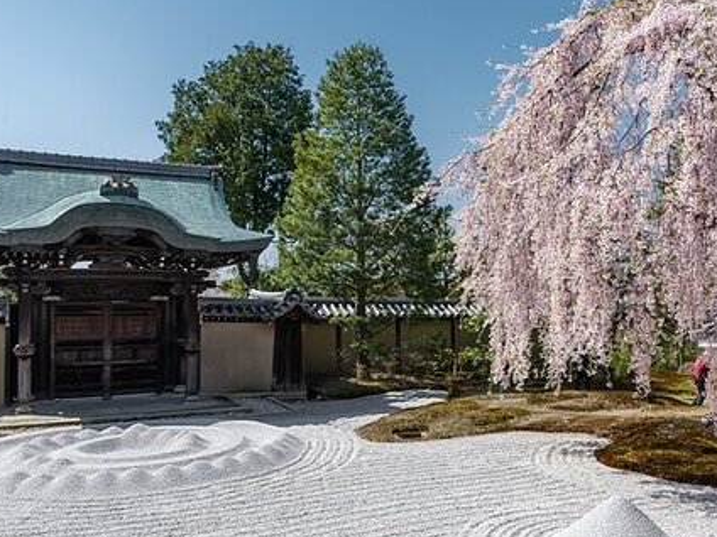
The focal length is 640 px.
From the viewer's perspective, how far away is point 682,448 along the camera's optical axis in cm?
821

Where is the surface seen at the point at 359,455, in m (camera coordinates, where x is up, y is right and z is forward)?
(-2.67, 0.02, 9.08)

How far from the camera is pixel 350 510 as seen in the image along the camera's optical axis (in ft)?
21.5

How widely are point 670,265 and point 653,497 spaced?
8.45ft

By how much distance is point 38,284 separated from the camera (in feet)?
43.7

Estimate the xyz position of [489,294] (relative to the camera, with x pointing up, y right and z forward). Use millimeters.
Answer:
(-357, 1781, 8484)

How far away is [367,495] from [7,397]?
9.77 m

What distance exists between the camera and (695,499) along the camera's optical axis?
21.5 ft

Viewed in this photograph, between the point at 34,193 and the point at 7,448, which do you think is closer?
the point at 7,448

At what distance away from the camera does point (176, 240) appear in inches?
528

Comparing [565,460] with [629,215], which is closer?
[629,215]

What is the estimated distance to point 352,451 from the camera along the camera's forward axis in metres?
9.31

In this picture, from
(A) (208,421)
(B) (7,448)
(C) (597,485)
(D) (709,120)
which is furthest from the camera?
(A) (208,421)

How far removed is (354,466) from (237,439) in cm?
205

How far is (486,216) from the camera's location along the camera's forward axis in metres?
8.35

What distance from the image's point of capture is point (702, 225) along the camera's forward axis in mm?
5896

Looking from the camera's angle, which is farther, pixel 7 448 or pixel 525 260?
pixel 7 448

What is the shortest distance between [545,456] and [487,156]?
4183 mm

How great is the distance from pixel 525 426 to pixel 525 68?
5.80 meters

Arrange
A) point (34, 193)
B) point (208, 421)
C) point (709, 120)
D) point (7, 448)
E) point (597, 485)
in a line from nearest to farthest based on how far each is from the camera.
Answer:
1. point (709, 120)
2. point (597, 485)
3. point (7, 448)
4. point (208, 421)
5. point (34, 193)

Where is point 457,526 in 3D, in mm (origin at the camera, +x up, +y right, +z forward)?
(-2470, 948, 5955)

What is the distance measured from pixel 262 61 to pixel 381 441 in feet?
90.9

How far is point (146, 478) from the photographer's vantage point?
25.3 ft
